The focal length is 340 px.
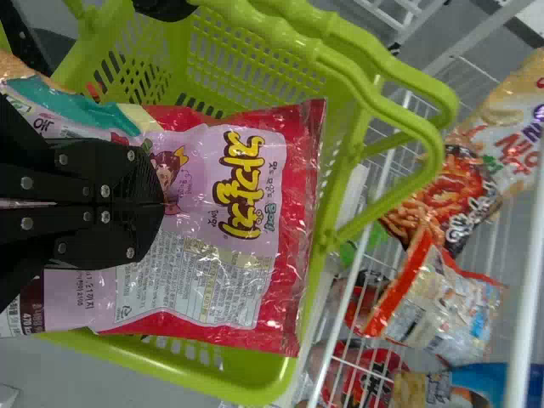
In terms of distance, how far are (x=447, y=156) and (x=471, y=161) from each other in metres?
0.041

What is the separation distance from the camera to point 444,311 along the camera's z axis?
469 millimetres

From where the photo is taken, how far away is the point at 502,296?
1.742 feet

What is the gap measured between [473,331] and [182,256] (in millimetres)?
495

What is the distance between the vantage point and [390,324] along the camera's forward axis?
46.6 centimetres

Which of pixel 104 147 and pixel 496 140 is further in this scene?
pixel 496 140

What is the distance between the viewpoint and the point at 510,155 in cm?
54.3

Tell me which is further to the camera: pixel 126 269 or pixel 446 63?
pixel 446 63

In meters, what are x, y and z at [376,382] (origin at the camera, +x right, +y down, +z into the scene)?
(0.159, 0.288, 0.528)

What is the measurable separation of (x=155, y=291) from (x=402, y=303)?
0.394 metres

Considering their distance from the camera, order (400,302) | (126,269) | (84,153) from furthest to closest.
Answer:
(400,302) → (126,269) → (84,153)

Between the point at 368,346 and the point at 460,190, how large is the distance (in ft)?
1.005

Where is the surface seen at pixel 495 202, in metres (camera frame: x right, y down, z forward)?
(0.358, 0.001, 0.542)

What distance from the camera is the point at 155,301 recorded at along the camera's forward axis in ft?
0.545

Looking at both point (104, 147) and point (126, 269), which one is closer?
point (104, 147)

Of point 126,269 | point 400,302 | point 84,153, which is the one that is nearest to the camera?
point 84,153

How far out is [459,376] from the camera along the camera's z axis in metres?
0.443

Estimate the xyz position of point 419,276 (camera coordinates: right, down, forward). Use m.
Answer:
(0.202, 0.105, 0.469)

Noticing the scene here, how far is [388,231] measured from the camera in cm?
52.3

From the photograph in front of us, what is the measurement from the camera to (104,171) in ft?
0.411

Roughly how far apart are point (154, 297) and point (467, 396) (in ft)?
1.434

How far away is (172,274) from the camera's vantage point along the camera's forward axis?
0.166m

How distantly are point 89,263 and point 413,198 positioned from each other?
48.0 centimetres
